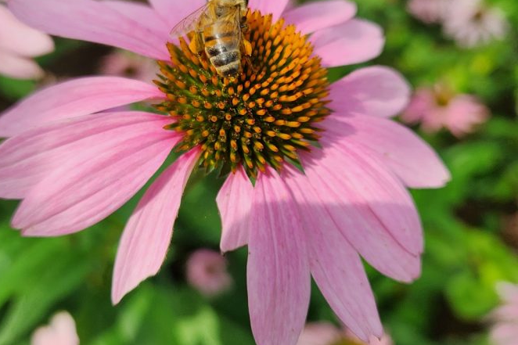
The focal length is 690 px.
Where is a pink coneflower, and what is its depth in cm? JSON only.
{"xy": [228, 136], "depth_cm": 11.2}
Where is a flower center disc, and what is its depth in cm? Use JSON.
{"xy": [246, 100], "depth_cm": 11.3}
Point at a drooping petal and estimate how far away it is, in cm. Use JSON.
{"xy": [57, 149], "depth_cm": 10.2}
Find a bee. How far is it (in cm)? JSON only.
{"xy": [219, 30], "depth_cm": 10.9}
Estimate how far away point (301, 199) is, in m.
0.109
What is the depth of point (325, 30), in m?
0.128
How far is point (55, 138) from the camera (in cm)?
10.2
